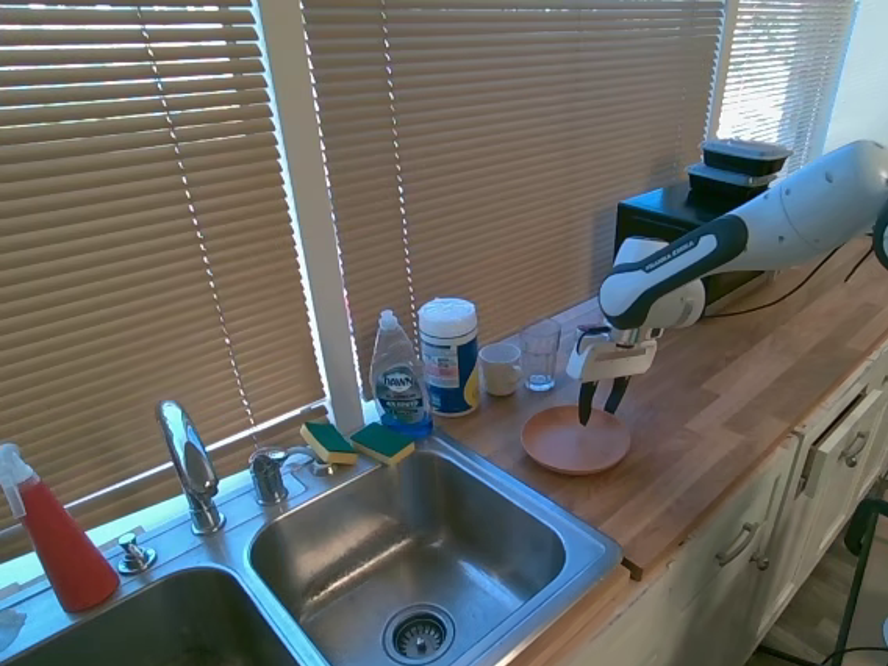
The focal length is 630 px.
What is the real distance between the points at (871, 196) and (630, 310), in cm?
32.9
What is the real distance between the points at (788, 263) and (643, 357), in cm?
37.5
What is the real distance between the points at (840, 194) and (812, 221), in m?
0.042
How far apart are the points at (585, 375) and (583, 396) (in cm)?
6.5
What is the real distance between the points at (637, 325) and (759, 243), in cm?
21.2
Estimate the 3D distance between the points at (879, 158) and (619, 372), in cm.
53.5
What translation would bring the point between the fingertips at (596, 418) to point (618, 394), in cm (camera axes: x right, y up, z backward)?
4.1, 4.4, 0.4
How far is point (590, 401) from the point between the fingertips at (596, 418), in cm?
6.7
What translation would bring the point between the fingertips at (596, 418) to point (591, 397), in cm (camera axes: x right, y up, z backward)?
-1.7, 4.0, 5.5
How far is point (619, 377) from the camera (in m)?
1.170
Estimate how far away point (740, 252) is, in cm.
80.9
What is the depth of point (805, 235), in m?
0.769
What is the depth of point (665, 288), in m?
0.880
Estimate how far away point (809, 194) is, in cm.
74.9
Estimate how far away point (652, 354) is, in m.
1.170
